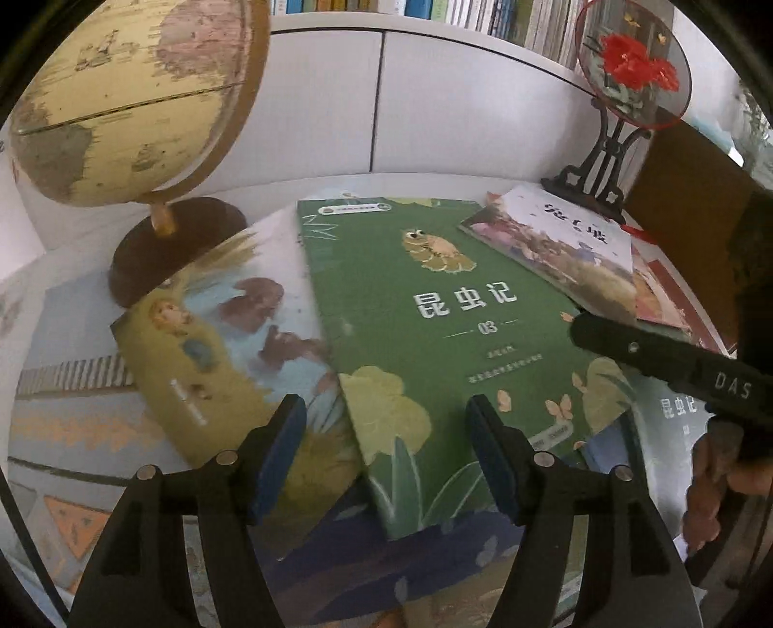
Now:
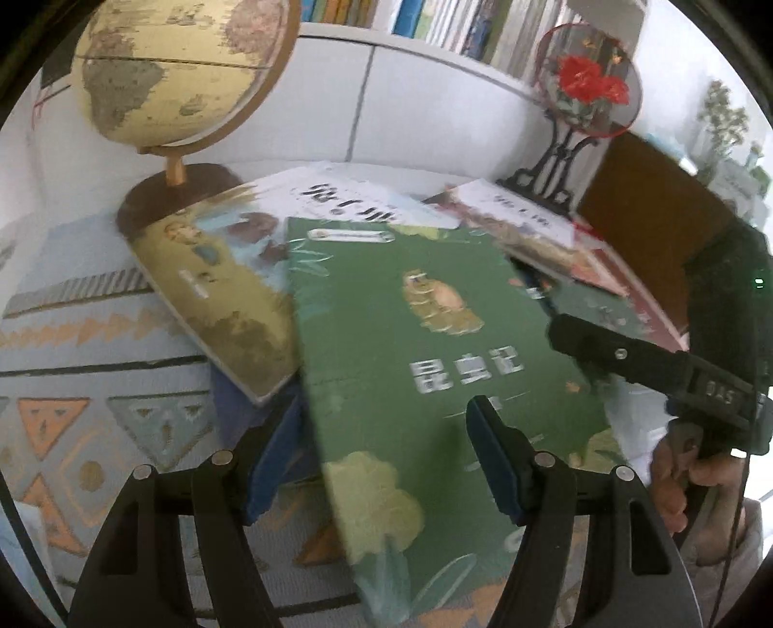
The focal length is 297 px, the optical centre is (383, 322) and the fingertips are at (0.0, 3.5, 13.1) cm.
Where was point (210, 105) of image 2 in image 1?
[169, 150]
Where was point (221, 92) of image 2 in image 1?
[177, 131]
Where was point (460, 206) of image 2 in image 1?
[510, 224]
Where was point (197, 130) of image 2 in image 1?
[169, 176]
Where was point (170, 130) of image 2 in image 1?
[133, 188]
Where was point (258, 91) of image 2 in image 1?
[231, 116]
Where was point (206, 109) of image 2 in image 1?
[166, 156]
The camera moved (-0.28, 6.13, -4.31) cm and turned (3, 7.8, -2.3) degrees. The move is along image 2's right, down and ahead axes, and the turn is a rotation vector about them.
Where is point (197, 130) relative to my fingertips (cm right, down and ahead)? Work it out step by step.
In image 1: (169, 176)
Lens distortion: too large to triangulate
Depth ≈ 16.3 cm
Right of the camera ≈ -14.7 cm
Down from the camera ≈ -15.1 cm
Offset = (right, down, depth) − fingertips = (-14.7, -15.1, 16.3) − (0.0, 3.5, 13.1) = (-14.7, -18.6, 3.2) cm
Between the fingers? no
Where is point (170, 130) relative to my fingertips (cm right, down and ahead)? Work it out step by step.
In image 1: (133, 188)
Lens distortion: large, but it has little effect on this depth
Corrected for the turn = (133, 188) rotated by (-3, -7.8, 2.3) degrees = (69, 178)
Shift in x = 69 − 170 = -101 px
Pixels from centre = 69 − 383 = -314 px
Depth = (focal length × move right − pixels from centre × move ahead) ÷ shift = (297 × (-0.28) − (-314) × (-4.31)) ÷ (-101) = (-83.16 − 1353.34) ÷ (-101) = -1436.5 ÷ (-101) = 14.2 cm
Right of the camera ≈ -15.8 cm
Down from the camera ≈ -14.2 cm
Offset = (right, down, depth) − fingertips = (-15.8, -14.2, 14.2) − (0.0, 3.5, 13.1) = (-15.8, -17.7, 1.1) cm
Between the fingers? no
